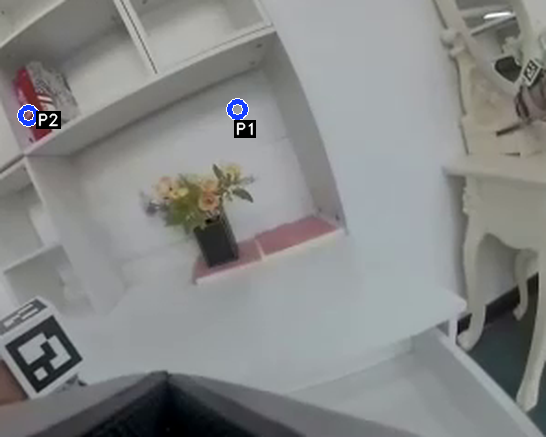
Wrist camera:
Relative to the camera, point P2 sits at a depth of 562 millimetres.
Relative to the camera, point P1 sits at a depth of 841 millimetres.
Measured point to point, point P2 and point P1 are 620 millimetres apart.
